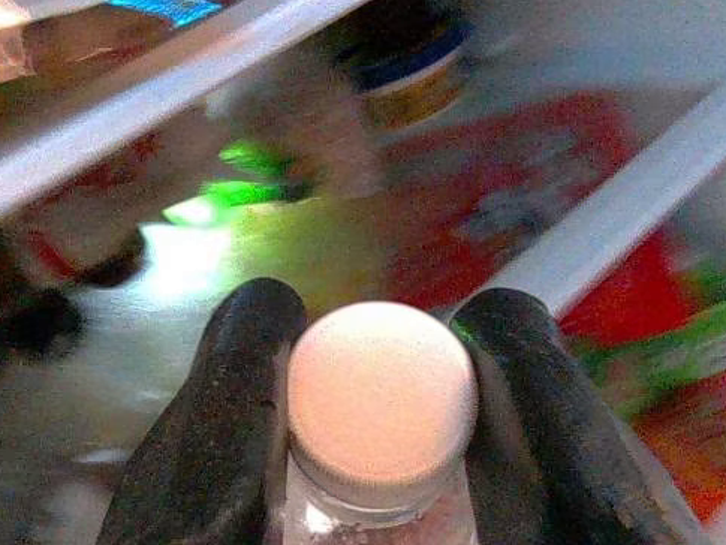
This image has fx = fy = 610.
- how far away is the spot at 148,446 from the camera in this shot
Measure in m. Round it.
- 0.07 meters
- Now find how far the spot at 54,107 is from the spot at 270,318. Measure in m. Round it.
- 0.08 meters
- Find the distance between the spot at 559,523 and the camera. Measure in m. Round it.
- 0.06 meters
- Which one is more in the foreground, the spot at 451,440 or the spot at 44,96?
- The spot at 451,440
